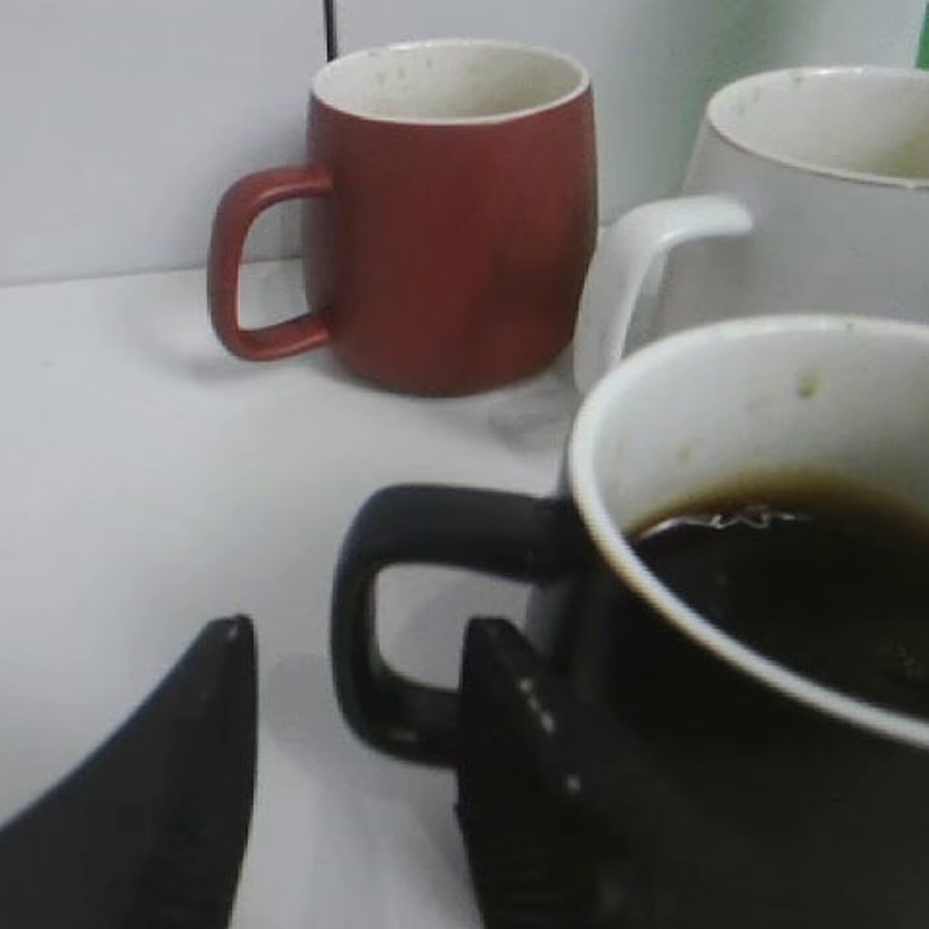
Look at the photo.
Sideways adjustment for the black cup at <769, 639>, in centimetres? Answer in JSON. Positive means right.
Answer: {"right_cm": 6.4}
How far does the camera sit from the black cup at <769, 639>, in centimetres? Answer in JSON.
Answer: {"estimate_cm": 14.7}
